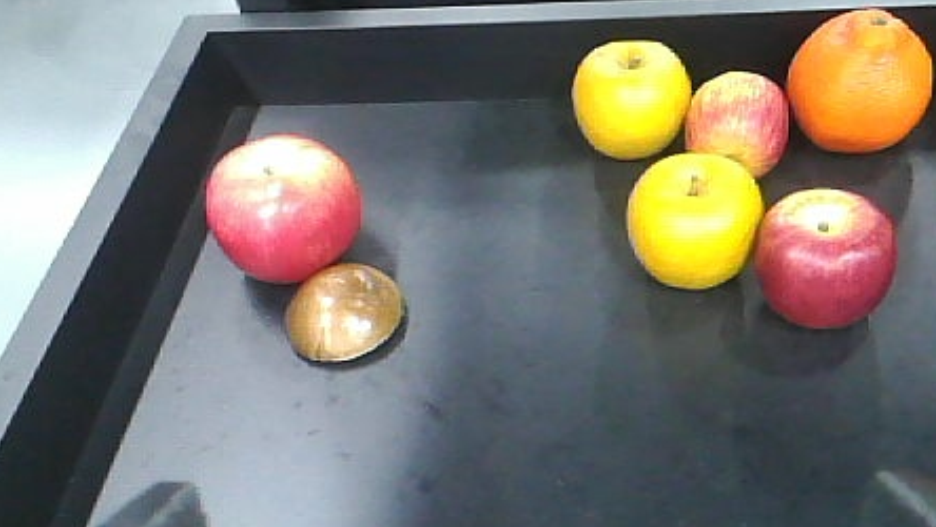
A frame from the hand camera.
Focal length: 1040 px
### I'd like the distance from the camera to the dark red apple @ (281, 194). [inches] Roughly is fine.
24 in

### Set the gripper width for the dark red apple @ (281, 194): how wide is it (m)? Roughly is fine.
0.09 m

